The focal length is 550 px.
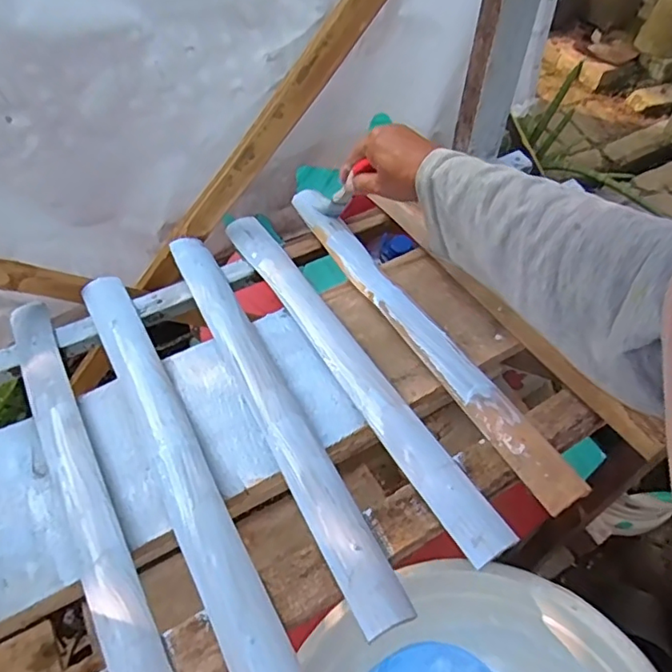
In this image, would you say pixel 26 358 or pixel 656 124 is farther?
pixel 656 124

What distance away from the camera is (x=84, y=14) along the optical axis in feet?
2.825

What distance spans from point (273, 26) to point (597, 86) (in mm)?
1921

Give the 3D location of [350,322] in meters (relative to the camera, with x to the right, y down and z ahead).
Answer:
(0.016, -0.014, 0.592)

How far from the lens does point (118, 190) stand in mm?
1041

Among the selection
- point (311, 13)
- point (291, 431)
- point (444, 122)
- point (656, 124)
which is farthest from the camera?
point (656, 124)

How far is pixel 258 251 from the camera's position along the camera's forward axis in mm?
654

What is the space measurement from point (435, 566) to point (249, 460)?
0.640 ft

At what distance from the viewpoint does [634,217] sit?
0.353 metres

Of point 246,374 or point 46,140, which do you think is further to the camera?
point 46,140

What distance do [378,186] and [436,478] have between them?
0.272 metres

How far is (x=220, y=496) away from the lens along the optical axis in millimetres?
460

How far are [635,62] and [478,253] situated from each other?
2.521 metres

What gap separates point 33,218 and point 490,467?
3.072 feet

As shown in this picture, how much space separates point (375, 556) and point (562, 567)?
0.903 m

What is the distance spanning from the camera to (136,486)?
486 millimetres

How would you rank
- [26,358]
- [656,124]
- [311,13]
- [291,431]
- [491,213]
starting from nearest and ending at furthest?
[491,213] < [291,431] < [26,358] < [311,13] < [656,124]

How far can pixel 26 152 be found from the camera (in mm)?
941

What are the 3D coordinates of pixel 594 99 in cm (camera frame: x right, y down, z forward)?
(108.0, -98.7, 231.2)

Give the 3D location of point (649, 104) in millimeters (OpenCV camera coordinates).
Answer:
(1274, -942, 2254)

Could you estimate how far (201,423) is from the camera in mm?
521

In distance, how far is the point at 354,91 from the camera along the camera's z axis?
3.684ft

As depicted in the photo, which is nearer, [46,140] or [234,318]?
[234,318]
